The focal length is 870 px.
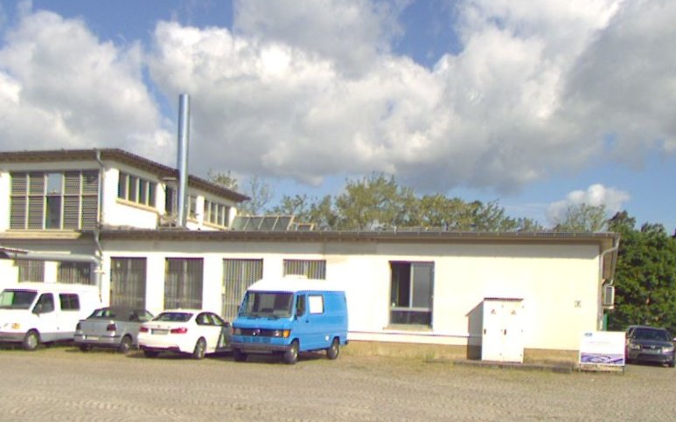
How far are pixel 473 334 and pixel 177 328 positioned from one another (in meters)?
10.3

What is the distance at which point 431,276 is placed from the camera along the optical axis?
29.8 metres

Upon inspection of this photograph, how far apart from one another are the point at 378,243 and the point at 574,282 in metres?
6.61

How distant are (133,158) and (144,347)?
1266 cm

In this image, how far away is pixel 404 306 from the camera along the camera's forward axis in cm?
2993

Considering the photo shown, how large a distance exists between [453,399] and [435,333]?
13627 mm

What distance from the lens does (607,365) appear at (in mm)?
28044

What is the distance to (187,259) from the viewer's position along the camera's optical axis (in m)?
32.6

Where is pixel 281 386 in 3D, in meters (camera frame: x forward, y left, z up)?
(16.29, 1.09, -3.22)

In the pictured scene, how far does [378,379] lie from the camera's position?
19.3 meters

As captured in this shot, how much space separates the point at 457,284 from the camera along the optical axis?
29.3 metres

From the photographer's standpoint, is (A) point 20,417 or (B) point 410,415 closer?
(A) point 20,417

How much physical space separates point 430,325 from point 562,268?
184 inches

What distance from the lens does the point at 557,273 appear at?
2847 centimetres

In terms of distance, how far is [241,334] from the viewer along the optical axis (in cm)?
2425

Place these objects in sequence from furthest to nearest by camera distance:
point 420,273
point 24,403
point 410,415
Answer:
point 420,273 → point 410,415 → point 24,403

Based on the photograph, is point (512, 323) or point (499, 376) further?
point (512, 323)

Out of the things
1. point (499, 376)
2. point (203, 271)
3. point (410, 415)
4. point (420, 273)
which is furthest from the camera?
point (203, 271)

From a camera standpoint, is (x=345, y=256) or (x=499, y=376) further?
(x=345, y=256)

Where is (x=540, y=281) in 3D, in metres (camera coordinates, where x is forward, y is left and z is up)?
(28.58, -6.57, -2.27)

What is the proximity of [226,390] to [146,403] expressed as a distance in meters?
2.78

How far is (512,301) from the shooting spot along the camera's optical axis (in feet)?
92.9

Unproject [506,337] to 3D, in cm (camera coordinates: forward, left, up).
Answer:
(2824, -547, -398)
